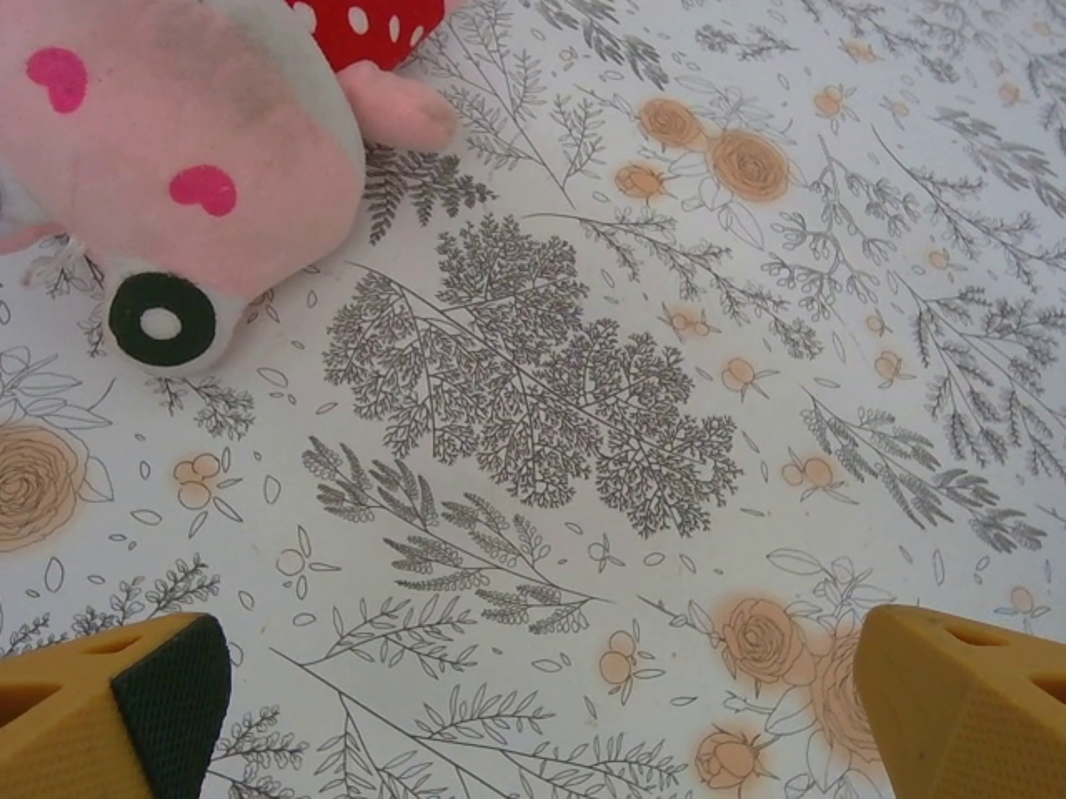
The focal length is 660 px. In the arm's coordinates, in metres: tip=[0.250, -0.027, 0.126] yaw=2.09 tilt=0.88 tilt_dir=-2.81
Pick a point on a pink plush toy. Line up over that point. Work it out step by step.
Pink plush toy: pixel (167, 150)
Where the gripper would land: (456, 666)
Gap right in the image ≈ -0.086 m
Gap up in the image ≈ 0.118 m
Image right, in the arm's axes = (cos(yaw), sin(yaw)) = (cos(2.09), sin(2.09)) = (-0.496, 0.868)
Image up, in the arm's axes = (-sin(yaw), cos(yaw)) = (-0.868, -0.496)
Move = gap right × image right + gap up × image up = -0.086 × (-0.496, 0.868) + 0.118 × (-0.868, -0.496) = (-0.060, -0.133) m
Goal = tip + move = (0.250, -0.027) + (-0.060, -0.133) = (0.190, -0.160) m
Distance to move = √((-0.060)² + (-0.133)²) = 0.146 m
Lined up before moving (within 0.02 m)? 0.146 ≥ 0.02, so no
